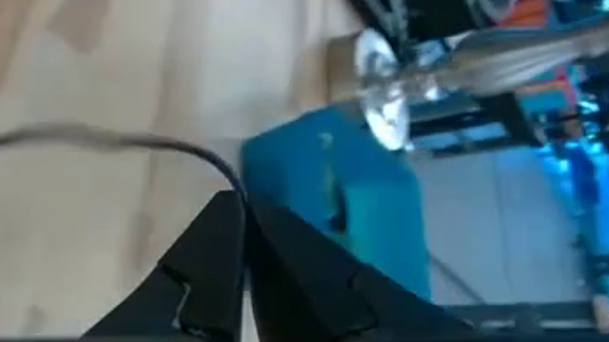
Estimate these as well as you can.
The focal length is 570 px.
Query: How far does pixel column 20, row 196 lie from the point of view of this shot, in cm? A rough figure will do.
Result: 24 centimeters.
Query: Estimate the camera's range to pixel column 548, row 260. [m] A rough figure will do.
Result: 5.69 meters.
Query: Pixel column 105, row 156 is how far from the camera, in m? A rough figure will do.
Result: 0.29 meters.
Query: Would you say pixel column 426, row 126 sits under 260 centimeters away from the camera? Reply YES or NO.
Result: YES.
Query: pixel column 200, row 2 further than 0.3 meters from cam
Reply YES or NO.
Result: YES.
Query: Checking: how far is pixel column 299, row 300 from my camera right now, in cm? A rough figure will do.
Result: 7 centimeters.
